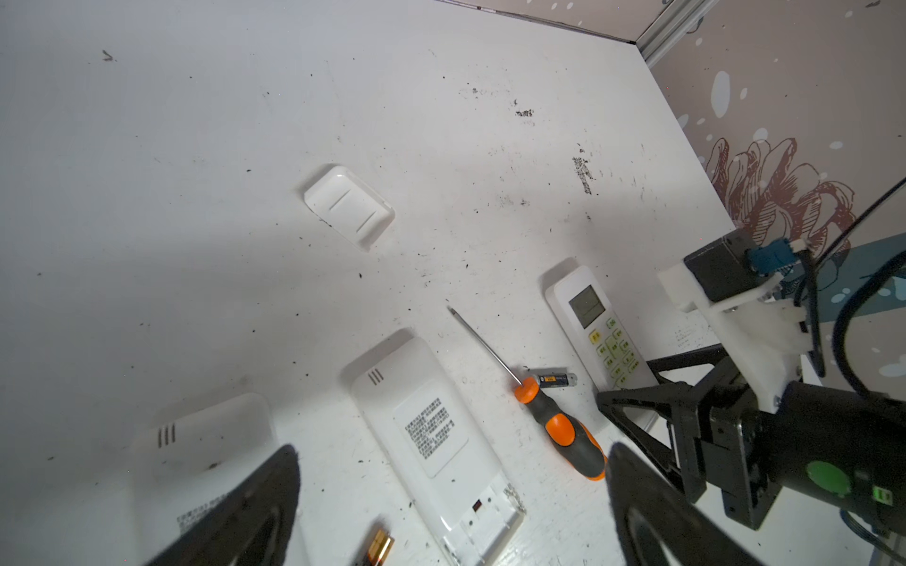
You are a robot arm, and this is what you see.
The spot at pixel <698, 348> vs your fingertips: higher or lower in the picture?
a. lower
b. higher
b
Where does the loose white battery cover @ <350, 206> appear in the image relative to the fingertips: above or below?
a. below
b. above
b
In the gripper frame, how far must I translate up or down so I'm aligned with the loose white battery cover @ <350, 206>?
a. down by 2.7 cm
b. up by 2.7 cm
b
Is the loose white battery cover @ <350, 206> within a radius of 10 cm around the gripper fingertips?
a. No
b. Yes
a
